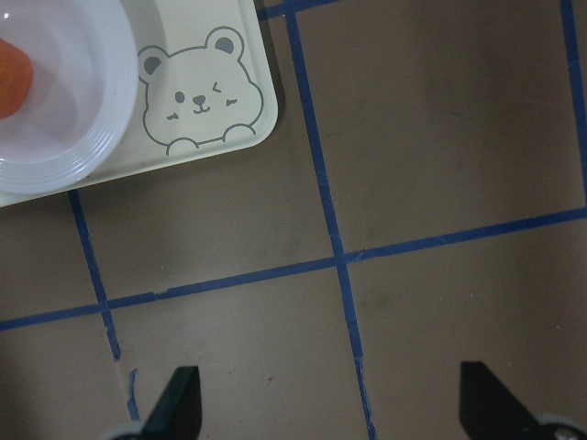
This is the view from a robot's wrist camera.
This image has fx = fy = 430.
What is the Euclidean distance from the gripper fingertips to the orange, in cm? 38.4 centimeters.
